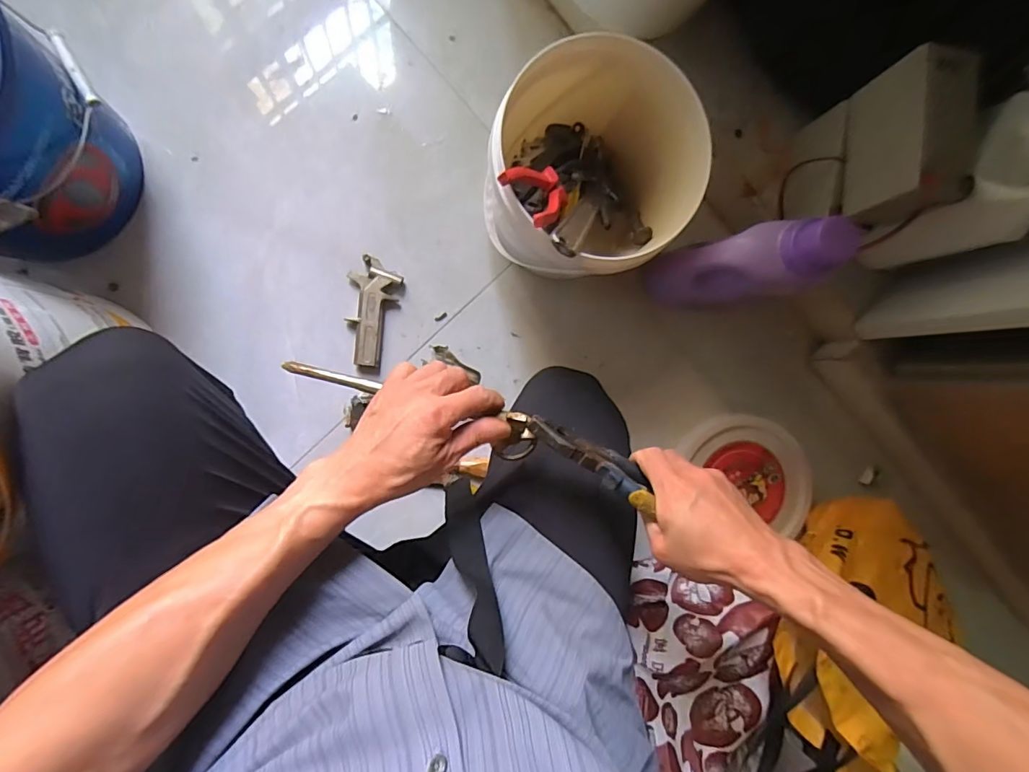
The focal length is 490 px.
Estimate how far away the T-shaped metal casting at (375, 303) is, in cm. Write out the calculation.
Edge pixels: (382, 266), (353, 363)
Real span ≈ 13.6 cm
Span in the image = √((382 − 353)² + (363 − 266)²) = 101 px
Distance from the camera = focal length × real span / span in the image = 490 × 13.6 / 101 = 66.0 cm
